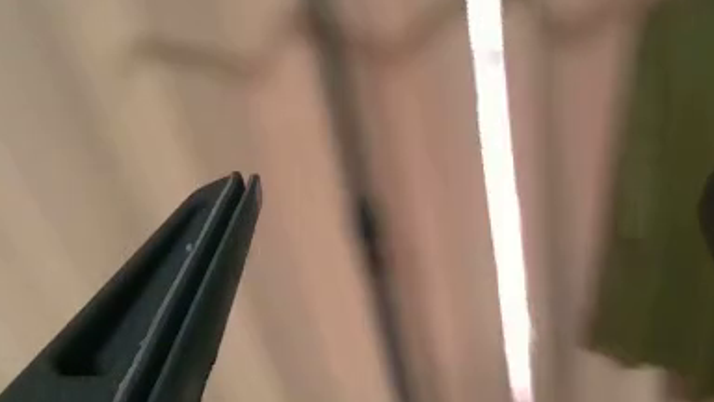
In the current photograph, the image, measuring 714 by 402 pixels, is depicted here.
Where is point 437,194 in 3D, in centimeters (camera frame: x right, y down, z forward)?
(9.8, -0.8, 73.1)

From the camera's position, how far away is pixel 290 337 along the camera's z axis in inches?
35.57

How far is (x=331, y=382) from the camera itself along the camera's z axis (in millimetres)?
945

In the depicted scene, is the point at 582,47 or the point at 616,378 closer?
the point at 582,47

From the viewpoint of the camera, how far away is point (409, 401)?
3.117 feet

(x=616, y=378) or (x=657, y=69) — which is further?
(x=616, y=378)

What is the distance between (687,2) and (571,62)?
0.141 metres

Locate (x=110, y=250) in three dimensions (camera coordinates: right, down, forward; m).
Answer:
(-0.325, 0.067, 0.853)

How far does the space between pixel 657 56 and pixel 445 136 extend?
0.240m

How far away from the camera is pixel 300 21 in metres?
0.647

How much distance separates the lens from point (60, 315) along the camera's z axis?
0.934 meters

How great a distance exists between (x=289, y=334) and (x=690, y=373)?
544 mm

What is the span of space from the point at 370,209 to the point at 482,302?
0.205 m

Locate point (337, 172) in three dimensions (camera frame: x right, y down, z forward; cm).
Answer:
(-2.2, -3.4, 74.0)

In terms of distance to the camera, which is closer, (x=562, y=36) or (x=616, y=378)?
(x=562, y=36)

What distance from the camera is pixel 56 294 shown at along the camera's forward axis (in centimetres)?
91.3

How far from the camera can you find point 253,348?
36.43 inches

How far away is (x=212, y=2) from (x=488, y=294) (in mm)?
488

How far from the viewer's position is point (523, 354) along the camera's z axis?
845 millimetres

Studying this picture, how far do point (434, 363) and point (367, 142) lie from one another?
375 millimetres

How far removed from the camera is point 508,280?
2.540 feet
